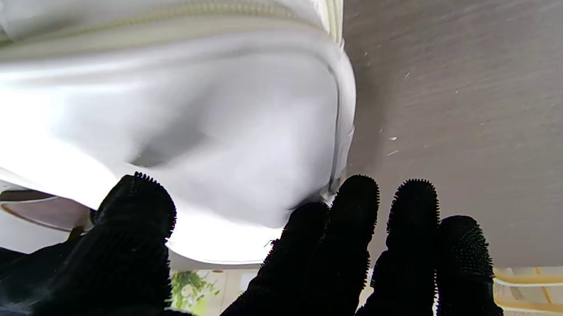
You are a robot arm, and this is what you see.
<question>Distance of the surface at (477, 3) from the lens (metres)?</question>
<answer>0.124 metres.</answer>
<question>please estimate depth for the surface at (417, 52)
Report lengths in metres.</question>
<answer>0.150 metres.</answer>
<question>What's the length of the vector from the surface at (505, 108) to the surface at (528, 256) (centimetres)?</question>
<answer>33.1 centimetres.</answer>
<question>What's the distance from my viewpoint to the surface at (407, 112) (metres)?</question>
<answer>0.188 metres.</answer>
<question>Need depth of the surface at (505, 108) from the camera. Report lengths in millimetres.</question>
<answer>170 millimetres.</answer>
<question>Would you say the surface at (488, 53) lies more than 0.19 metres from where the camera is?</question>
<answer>No.</answer>
